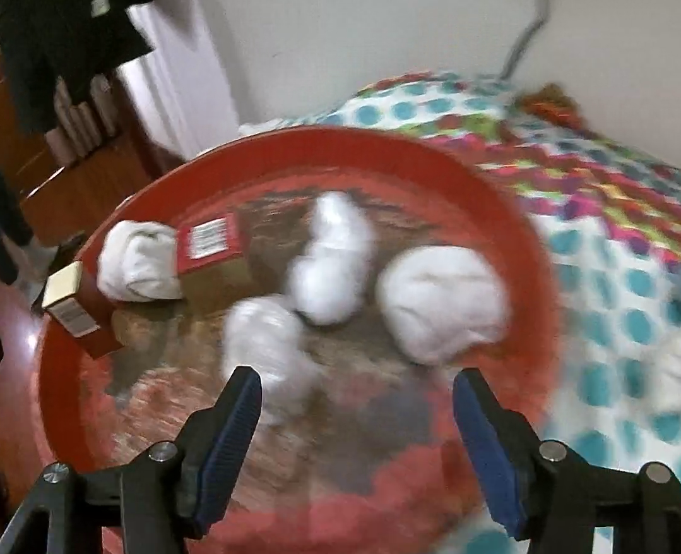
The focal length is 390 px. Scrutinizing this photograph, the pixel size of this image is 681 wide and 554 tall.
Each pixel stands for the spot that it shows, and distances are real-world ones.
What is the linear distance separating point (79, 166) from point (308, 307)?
8.473 ft

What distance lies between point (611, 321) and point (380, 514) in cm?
16.6

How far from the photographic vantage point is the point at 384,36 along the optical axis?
446 millimetres

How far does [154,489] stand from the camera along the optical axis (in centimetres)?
6.3

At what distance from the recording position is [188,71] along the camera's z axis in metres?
0.95

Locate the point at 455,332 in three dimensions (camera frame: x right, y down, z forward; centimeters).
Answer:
(5.5, 2.6, 17.7)

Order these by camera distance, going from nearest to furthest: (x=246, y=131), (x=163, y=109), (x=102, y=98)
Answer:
1. (x=246, y=131)
2. (x=163, y=109)
3. (x=102, y=98)

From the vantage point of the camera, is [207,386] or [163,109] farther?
[163,109]

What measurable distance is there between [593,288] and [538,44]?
0.28 meters

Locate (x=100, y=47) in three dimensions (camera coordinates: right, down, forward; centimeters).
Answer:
(-51.1, -47.6, 59.4)

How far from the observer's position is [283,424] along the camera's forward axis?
186mm

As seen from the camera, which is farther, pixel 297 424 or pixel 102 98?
pixel 102 98

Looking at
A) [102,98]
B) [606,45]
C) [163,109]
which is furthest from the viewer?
[102,98]

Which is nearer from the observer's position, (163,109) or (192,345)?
(192,345)

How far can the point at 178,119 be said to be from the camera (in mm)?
1255

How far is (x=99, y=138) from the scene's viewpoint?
210.6 centimetres

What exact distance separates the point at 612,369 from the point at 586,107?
29.3 cm

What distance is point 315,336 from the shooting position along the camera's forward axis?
0.721 feet

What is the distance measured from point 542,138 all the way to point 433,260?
229 mm

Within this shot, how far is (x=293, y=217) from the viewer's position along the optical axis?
292 millimetres

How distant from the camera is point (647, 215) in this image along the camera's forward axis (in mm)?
235

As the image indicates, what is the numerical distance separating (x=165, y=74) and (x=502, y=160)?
3.997 ft

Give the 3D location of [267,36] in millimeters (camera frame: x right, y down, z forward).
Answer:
(-139, -444, 612)
